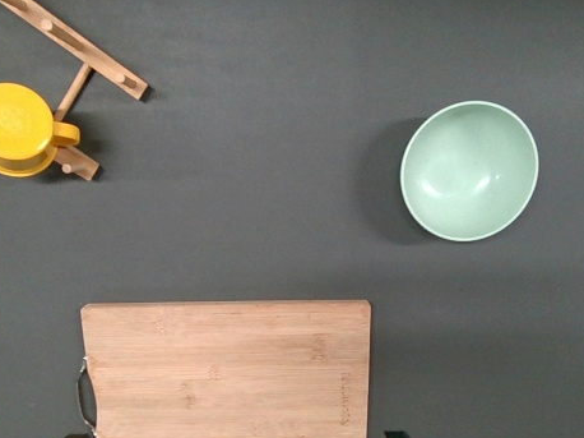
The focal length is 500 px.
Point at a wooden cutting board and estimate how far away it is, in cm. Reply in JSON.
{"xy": [219, 393], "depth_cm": 58.6}
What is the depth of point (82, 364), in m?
0.593
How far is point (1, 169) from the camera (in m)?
0.474
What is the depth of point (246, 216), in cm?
54.8
